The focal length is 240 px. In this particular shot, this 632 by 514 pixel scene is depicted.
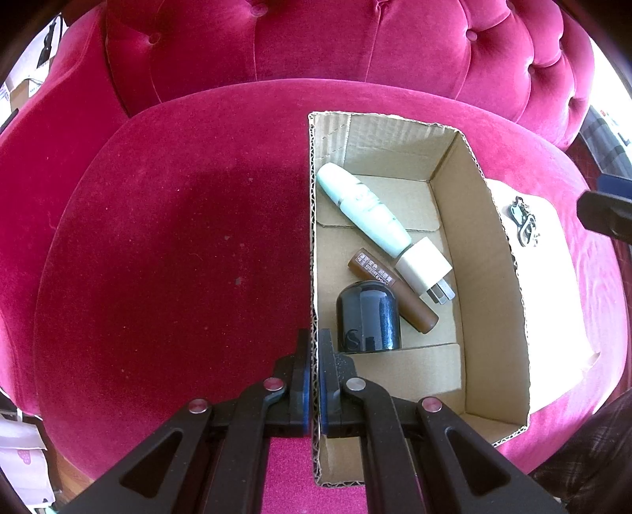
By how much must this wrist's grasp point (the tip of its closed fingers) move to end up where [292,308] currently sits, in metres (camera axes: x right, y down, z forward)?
(-0.013, -0.011, 0.035)

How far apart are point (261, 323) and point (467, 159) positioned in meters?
0.190

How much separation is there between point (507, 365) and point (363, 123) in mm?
185

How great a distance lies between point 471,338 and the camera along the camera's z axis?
14.5 cm

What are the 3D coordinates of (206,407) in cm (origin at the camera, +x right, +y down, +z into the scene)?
(-3.4, 4.3, 6.6)

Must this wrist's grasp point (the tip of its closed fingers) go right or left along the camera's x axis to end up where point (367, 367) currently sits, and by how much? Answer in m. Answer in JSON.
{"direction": "right", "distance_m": 0.037}

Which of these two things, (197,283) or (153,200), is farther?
(153,200)

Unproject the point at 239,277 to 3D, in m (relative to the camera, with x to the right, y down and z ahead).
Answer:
(-0.053, 0.003, 0.173)

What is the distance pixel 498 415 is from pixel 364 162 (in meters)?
0.212

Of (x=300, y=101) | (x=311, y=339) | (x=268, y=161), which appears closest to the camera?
(x=311, y=339)

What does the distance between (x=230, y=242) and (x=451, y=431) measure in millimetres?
183

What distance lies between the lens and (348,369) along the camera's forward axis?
0.090 m

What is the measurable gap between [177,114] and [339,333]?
367 mm

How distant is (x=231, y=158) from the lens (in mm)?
219

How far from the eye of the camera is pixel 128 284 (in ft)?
0.553

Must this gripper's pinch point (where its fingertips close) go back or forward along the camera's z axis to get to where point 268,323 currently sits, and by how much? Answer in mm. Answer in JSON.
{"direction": "forward", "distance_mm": 32}

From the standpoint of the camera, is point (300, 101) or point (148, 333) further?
point (300, 101)

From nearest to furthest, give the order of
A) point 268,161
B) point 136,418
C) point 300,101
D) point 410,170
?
1. point 136,418
2. point 410,170
3. point 268,161
4. point 300,101

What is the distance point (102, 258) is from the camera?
177 mm

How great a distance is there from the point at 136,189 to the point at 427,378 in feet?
1.074

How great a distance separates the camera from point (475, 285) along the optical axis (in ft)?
0.471

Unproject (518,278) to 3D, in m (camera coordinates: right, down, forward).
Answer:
(0.114, 0.002, 0.100)

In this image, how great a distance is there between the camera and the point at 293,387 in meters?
0.080

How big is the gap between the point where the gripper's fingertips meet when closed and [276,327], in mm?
38

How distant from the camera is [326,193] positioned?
19.3 centimetres

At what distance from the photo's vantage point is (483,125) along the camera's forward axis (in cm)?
26.6

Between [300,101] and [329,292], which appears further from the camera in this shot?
[300,101]
